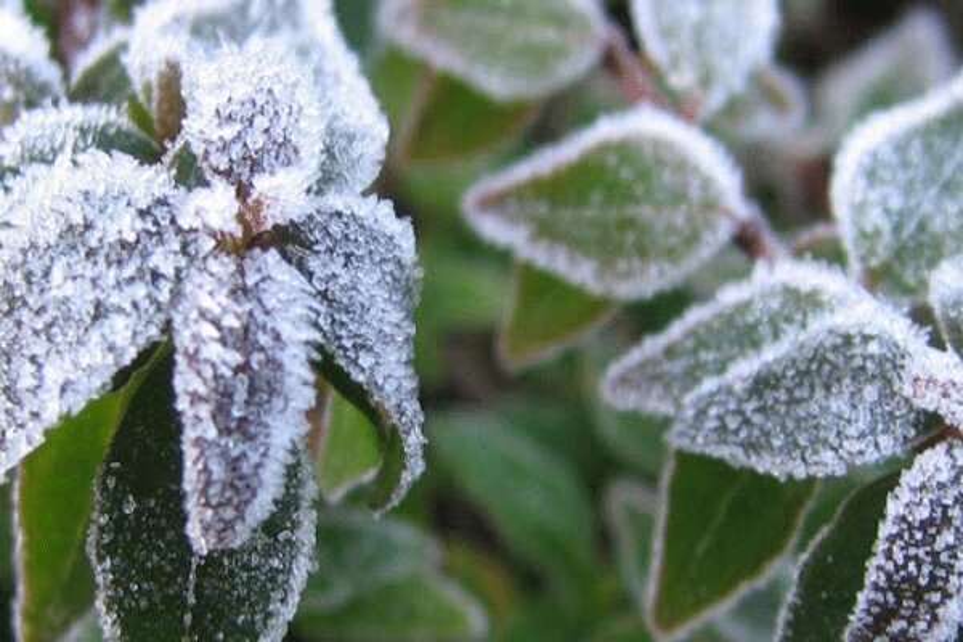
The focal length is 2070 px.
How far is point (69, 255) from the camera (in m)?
0.15
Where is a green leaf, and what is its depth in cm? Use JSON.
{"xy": [615, 206], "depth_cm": 19.1}
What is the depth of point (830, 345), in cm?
15.9
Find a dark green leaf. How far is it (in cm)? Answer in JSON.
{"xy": [718, 536], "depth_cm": 17.7}
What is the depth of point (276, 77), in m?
0.15
